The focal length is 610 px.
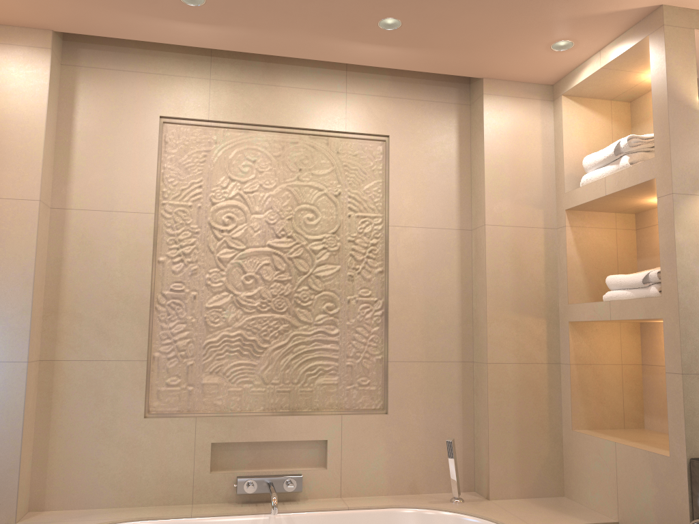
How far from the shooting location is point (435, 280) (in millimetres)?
2907

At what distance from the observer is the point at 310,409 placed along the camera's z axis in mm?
2734

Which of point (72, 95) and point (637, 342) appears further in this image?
point (637, 342)

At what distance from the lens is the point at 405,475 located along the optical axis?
277 centimetres

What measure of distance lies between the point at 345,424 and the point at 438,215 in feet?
3.54

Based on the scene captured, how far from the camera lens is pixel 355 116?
2.91m

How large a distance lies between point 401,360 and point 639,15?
1.73m

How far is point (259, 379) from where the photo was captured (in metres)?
2.70

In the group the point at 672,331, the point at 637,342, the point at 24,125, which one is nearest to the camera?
the point at 672,331

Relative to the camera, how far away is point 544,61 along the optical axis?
108 inches

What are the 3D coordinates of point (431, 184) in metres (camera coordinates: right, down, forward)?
(0.40, -0.38, 2.96)

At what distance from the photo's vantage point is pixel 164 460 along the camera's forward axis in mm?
2553

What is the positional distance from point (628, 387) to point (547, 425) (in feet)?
1.38

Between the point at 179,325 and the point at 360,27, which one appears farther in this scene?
the point at 179,325

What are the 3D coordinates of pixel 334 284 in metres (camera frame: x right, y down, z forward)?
(-0.07, 0.11, 2.83)

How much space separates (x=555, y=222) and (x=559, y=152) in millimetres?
339

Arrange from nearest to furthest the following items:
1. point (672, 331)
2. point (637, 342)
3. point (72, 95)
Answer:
point (672, 331) < point (72, 95) < point (637, 342)

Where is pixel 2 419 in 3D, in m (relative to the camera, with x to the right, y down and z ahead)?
(-1.32, 0.60, 2.31)

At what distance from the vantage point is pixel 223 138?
2788 millimetres

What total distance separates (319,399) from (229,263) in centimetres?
74

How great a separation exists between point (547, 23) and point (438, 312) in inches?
52.5

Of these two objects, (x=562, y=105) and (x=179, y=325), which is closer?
(x=179, y=325)

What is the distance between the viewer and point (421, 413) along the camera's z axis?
9.24 feet
